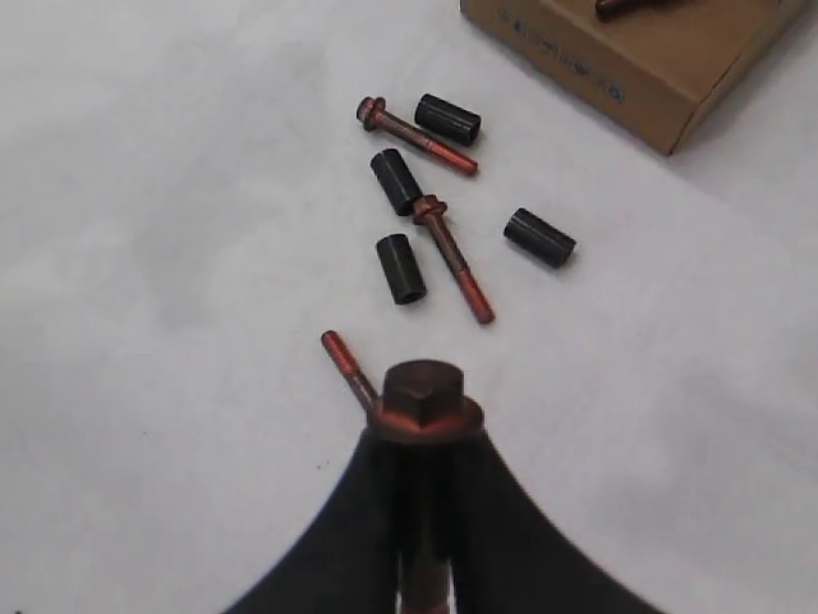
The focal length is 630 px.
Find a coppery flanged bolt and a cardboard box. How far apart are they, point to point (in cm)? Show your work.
Coppery flanged bolt: at (373, 114), depth ≈ 34.5 cm
Cardboard box: at (655, 45), depth ≈ 34.4 cm
Gap across the image ≈ 15.7 cm
Depth gap = 34.5 - 34.4 = 0.1 cm
Straight-line distance = √(gap across the image² + depth gap²) = √(15.7² + 0.1²) = 15.7 cm
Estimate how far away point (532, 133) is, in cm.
35.0
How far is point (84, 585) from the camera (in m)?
0.30
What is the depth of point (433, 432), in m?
0.10
